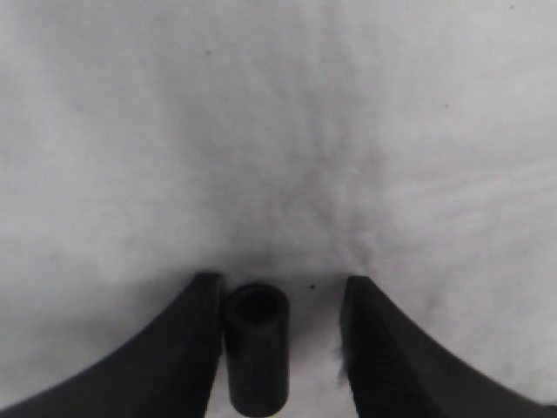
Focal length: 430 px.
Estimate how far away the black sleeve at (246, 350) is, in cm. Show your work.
True span ≈ 1.7 cm
Edges: (224, 350), (289, 350)
Span in the image = 289 − 224 = 65 px
Distance from the camera = focal length × true span / span in the image = 430 × 1.7 / 65 = 11.2 cm
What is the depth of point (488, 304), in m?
0.142
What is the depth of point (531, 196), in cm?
12.5
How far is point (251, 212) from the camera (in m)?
0.112
